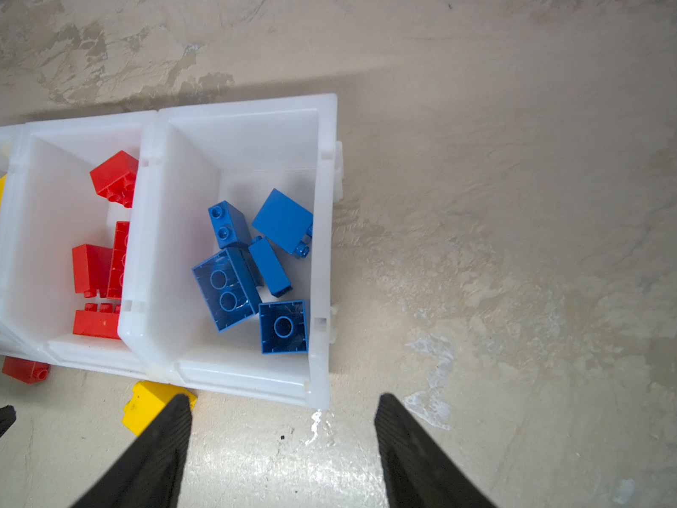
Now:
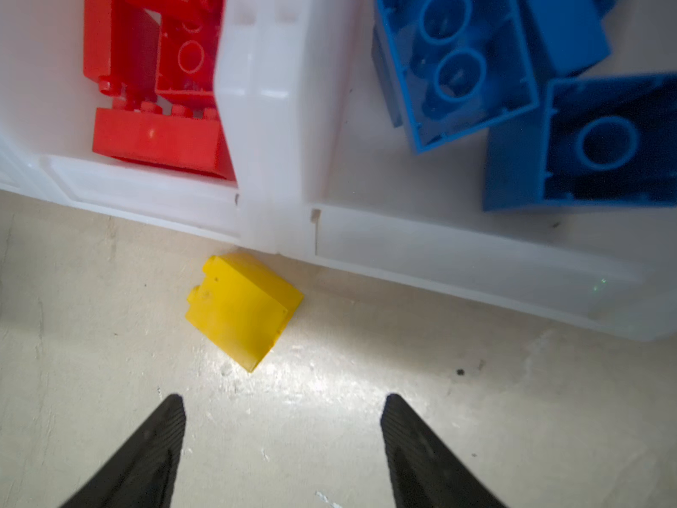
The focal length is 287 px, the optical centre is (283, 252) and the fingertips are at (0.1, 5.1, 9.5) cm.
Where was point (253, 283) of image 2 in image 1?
[158, 399]
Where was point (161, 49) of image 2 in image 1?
[110, 277]
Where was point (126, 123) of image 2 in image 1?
[91, 318]
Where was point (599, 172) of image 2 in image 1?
[283, 339]
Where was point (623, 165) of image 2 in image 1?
[291, 335]
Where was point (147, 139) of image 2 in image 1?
[102, 326]
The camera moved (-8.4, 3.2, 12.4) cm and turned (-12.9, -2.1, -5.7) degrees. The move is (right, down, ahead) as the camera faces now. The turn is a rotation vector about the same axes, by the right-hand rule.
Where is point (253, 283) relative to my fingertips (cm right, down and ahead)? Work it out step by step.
Match in image 1: (158, 399)
Lens distortion: small
Without the rotation = (158, 399) rotated by (12.9, 2.1, 5.7) degrees = (170, 312)
Shift in x = 170 − 253 = -83 px
Pixels from centre = 170 − 283 = -113 px
Depth = (focal length × move right − pixels from centre × move ahead) / shift = (287 × (-8.4) − (-113) × 12.4) / (-83) = (-2410.8 − (-1401.2)) / (-83) = -1009.6 / (-83) = 12.2 cm
Right of the camera = (x − centre x) × depth / focal length = (253 − 283) × 12.2 / 287 = -1.3 cm
Down from the camera = (y − centre y) × depth / focal length = (283 − 252) × 12.2 / 287 = 1.3 cm
Offset = (right, down, depth) − fingertips = (-1.3, 1.3, 12.2) − (0.1, 5.1, 9.5) = (-1.4, -3.8, 2.7) cm
Between the fingers? no
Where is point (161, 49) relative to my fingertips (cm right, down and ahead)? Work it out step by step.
Match in image 1: (110, 277)
Lens distortion: small, but non-square pixels can throw off triangulation
Depth ≈ 12.9 cm
Right of the camera ≈ -5.5 cm
Down from the camera ≈ -8.5 cm
Offset = (right, down, depth) − fingertips = (-5.5, -8.5, 12.9) − (0.1, 5.1, 9.5) = (-5.6, -13.6, 3.4) cm
Between the fingers? no
